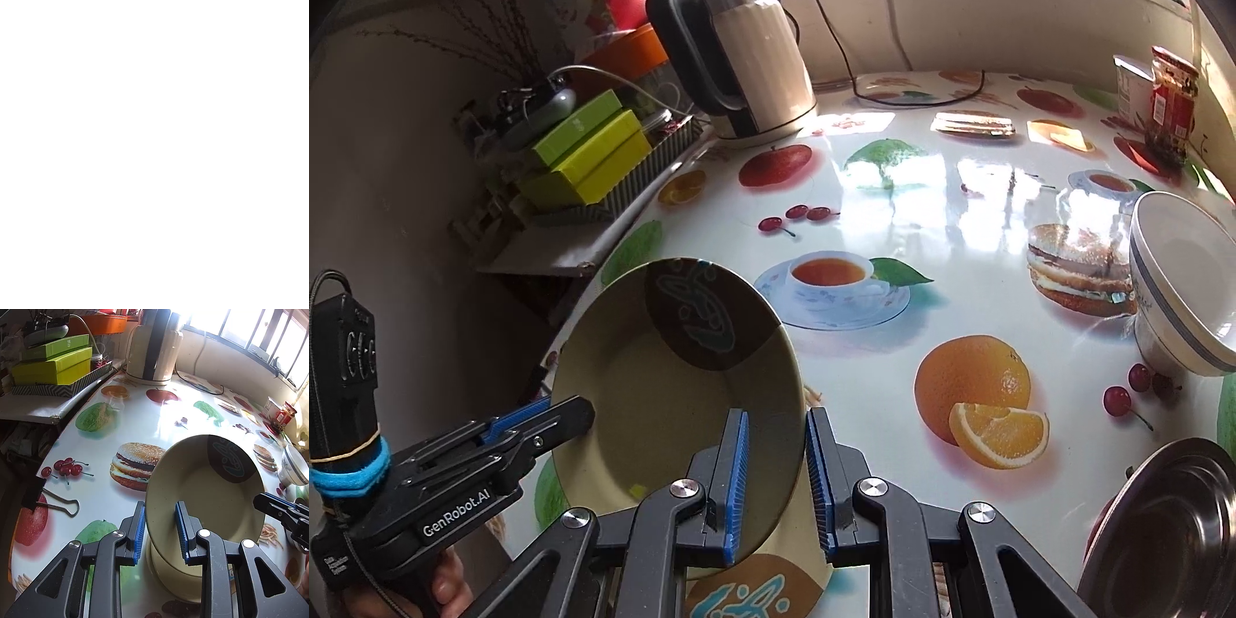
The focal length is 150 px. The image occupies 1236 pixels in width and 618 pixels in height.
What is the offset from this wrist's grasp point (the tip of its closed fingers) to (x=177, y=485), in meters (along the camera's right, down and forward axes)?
(0.017, -0.019, 0.001)

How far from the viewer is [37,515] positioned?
5.34 inches

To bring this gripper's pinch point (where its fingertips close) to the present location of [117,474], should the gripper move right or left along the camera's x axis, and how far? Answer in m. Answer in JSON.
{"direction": "left", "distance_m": 0.056}

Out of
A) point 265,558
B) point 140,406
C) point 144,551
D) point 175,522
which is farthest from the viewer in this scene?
point 140,406

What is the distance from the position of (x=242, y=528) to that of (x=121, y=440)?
21.3 centimetres

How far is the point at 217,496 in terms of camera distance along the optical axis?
139 mm

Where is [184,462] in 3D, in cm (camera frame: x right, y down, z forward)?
(2.8, -0.1, 13.6)

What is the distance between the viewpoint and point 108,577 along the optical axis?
46mm

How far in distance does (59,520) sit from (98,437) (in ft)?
0.466

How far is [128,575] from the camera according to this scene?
0.123m

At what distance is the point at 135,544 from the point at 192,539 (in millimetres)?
32

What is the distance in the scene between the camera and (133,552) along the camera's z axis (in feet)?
0.224

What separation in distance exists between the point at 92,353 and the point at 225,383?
23.03 inches

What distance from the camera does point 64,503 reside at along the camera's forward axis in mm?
156

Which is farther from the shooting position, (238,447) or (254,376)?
(254,376)

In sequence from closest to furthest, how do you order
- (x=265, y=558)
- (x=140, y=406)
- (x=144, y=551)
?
(x=265, y=558) → (x=144, y=551) → (x=140, y=406)

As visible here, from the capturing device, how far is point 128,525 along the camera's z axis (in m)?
0.087

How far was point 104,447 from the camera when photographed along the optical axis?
21.7 cm

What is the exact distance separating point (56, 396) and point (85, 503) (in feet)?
0.998

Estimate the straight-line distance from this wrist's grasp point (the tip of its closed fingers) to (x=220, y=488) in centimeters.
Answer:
6.8

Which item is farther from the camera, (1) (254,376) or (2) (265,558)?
(1) (254,376)

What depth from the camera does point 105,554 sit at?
2.36 inches

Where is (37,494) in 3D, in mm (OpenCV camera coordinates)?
(-162, 41, 150)

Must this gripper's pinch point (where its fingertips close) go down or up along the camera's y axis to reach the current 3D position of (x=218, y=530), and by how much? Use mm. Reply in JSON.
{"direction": "down", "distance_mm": 28}

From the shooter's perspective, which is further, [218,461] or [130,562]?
[218,461]

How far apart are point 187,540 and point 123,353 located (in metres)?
0.707

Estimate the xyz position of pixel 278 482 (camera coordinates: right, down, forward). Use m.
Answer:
(0.297, 0.042, 0.255)
